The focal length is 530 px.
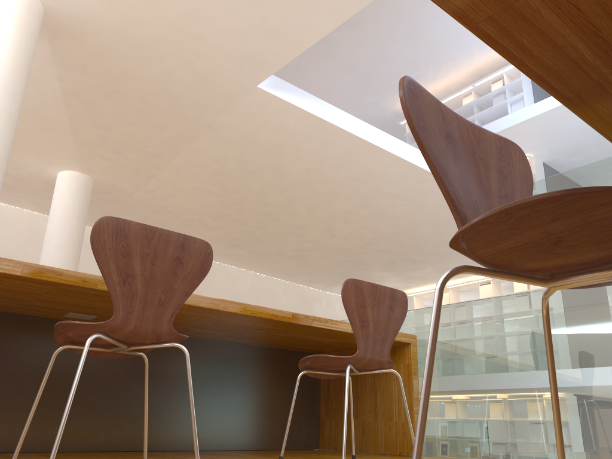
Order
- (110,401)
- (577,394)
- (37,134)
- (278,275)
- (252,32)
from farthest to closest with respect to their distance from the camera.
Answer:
1. (278,275)
2. (37,134)
3. (252,32)
4. (110,401)
5. (577,394)

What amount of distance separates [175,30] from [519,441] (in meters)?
3.82

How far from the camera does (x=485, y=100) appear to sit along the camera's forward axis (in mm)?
10766

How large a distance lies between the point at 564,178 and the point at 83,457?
299 inches

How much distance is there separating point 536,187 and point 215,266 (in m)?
5.51

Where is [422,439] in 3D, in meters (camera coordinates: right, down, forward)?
(0.15, 0.26, 0.66)

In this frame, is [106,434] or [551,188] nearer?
[106,434]

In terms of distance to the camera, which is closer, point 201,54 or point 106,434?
point 106,434

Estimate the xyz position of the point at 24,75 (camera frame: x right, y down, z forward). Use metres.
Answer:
(-2.03, -1.11, 3.81)

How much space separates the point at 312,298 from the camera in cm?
1083

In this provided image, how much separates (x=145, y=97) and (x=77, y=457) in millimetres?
3880

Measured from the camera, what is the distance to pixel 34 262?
24.9ft

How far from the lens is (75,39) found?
4401 mm

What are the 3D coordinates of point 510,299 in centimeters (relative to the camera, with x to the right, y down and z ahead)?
(101, 34, 261)

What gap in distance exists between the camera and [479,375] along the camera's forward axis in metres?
2.63

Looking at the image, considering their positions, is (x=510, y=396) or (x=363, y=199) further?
(x=363, y=199)

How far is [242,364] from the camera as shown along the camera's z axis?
117 inches

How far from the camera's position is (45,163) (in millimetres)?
6377

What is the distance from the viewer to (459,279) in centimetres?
990

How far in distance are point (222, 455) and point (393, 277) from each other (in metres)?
7.77

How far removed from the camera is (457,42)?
1013 centimetres

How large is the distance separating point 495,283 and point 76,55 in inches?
309

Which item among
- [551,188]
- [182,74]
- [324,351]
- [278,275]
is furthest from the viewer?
[278,275]
